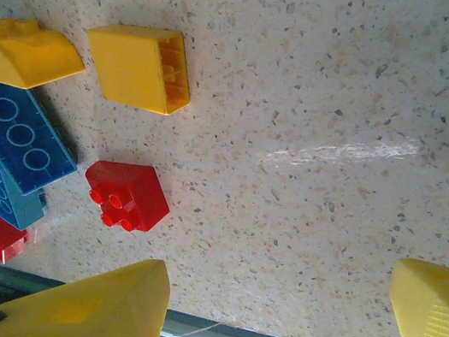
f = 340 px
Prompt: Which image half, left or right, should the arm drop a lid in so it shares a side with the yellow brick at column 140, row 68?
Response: left

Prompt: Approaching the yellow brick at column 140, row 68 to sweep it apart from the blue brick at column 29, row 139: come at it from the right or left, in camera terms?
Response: left

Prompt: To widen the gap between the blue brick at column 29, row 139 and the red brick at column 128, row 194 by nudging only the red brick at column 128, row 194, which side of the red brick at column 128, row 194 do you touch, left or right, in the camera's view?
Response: left

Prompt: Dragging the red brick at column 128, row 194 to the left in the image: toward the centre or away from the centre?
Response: away from the centre

